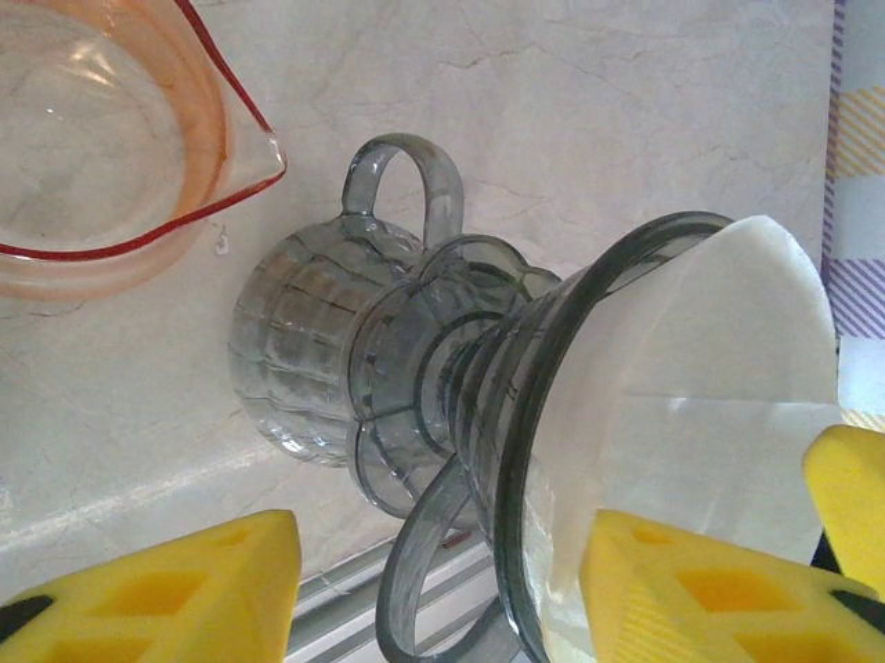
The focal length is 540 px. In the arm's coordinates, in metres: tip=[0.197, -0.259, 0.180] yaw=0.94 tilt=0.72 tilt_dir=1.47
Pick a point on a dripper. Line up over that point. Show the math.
Dripper: at (553, 359)
Spot straight below the gripper: (198, 385)
Gap right in the image ≈ 0.018 m
Gap up in the image ≈ 0.030 m
Image right, in the arm's axes = (cos(yaw), sin(yaw)) = (cos(0.94), sin(0.94)) = (0.590, 0.808)
Image up, in the arm's axes = (-sin(yaw), cos(yaw)) = (-0.808, 0.590)
Move = gap right · image right + gap up · image up = 0.018 · (0.590, 0.808) + 0.030 · (-0.808, 0.590) = (-0.014, 0.032) m
Target = tip + move = (0.197, -0.259) + (-0.014, 0.032) = (0.183, -0.227) m
Length of the move = √((-0.014)² + 0.032²) = 0.035 m
Lined up to begin with (within 0.02 m)? 0.035 ≥ 0.02, so no
